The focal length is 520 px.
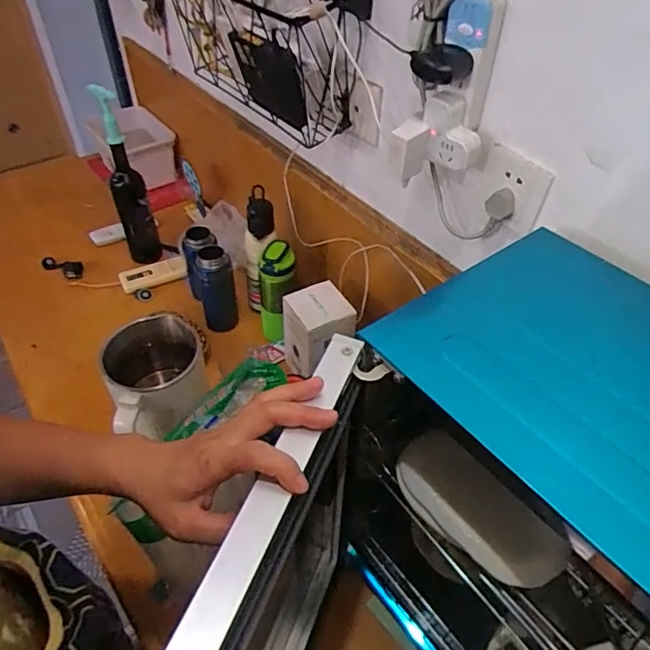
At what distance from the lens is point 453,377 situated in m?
0.417

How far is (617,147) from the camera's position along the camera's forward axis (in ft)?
1.688

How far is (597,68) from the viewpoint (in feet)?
1.681

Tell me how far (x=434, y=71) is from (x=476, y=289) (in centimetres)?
25.9

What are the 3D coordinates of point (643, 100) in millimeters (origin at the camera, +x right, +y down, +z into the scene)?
(296, -209, 485)

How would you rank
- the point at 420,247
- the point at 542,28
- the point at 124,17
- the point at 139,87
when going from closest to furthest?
the point at 542,28 → the point at 420,247 → the point at 124,17 → the point at 139,87

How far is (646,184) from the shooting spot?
0.500 meters

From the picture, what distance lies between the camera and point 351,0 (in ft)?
2.242

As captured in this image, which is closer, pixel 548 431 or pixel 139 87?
pixel 548 431

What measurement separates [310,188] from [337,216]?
9.4 centimetres

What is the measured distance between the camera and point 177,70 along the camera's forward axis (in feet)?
4.021

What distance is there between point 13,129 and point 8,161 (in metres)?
0.176

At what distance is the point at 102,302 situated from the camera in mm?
1133

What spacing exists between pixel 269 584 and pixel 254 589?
0.042 ft

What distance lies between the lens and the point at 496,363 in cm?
42.7

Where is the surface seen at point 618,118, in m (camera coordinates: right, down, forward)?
(0.285, -0.201, 0.507)

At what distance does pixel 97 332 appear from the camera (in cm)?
111.4

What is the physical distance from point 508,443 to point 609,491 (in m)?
0.070

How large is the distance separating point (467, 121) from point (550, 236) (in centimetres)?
17.2

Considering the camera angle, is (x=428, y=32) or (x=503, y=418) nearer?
(x=503, y=418)

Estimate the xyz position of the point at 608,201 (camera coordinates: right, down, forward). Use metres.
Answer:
(0.290, -0.126, 0.533)

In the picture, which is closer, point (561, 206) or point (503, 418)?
point (503, 418)

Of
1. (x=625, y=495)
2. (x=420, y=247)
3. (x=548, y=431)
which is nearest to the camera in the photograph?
(x=625, y=495)
